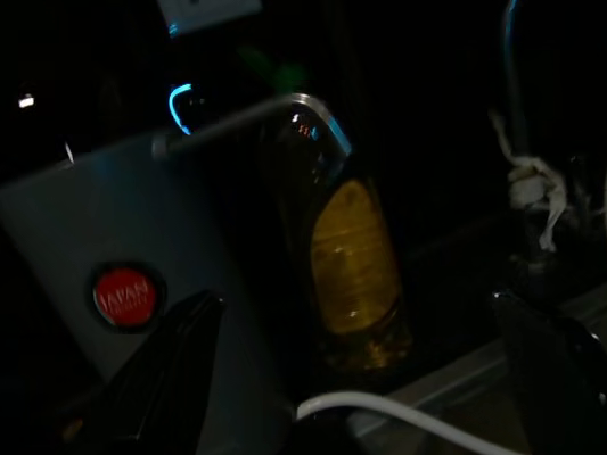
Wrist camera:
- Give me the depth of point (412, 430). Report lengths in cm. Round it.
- 35 cm
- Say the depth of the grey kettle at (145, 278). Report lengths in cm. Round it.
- 26 cm
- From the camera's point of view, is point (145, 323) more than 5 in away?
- yes
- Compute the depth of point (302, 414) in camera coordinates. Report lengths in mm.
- 357 mm
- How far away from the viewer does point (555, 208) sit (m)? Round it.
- 0.41 m
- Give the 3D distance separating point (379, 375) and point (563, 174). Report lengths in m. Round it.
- 0.24 m
